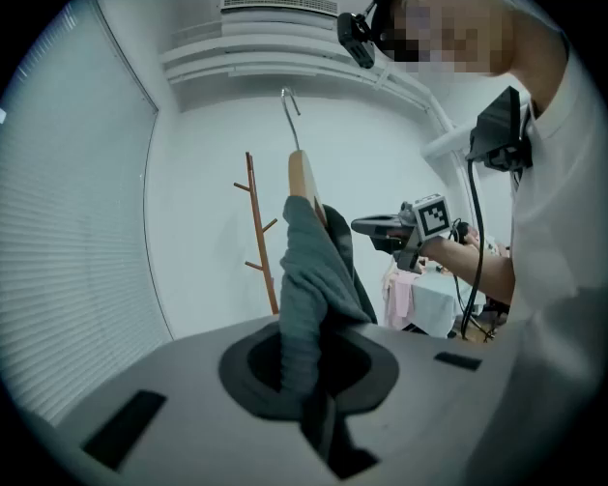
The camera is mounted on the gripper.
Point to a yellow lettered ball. No yellow lettered ball visible
What's the distance to the metal hook from the camera position? 108.0 centimeters
